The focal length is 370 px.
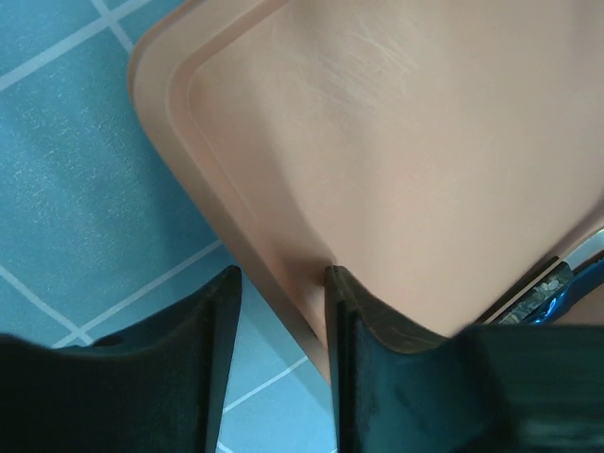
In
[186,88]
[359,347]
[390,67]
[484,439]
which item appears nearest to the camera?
[484,439]

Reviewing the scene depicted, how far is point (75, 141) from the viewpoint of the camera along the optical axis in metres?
0.12

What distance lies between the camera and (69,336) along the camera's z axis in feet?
0.48

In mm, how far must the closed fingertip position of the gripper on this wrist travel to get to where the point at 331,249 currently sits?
23

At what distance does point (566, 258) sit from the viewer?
0.667ft

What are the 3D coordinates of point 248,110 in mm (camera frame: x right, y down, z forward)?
(-18, -39, 121)

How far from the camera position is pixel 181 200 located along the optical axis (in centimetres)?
13.7

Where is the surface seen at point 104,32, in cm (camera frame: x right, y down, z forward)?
(-5.9, -5.9, 10.9)

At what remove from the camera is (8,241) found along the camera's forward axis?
0.410ft

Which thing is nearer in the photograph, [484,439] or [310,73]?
[484,439]

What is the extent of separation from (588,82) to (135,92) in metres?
0.18

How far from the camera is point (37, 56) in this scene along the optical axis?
107 millimetres

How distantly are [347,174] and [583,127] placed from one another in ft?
0.40

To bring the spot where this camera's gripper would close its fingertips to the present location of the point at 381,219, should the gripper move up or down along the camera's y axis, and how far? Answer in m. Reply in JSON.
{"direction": "up", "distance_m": 0.021}

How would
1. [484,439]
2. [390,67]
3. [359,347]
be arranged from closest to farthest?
[484,439] < [359,347] < [390,67]

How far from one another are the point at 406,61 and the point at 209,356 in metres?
0.12

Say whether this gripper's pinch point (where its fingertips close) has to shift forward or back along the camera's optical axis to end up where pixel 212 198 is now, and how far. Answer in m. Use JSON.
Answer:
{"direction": "back", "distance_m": 0.031}

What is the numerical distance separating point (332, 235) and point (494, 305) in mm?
114

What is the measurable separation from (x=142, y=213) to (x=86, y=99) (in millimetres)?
41

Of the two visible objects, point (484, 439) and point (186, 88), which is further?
point (186, 88)

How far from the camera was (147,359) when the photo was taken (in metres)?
0.05

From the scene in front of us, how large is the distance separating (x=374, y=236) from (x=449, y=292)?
0.06 meters

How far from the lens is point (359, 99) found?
0.438ft

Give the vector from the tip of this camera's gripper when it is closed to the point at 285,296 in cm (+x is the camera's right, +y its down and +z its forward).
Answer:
(0.1, 1.0, -0.3)

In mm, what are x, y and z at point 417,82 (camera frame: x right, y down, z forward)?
(43, -56, 139)

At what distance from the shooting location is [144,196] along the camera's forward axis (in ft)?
0.43

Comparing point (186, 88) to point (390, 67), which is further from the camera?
point (390, 67)
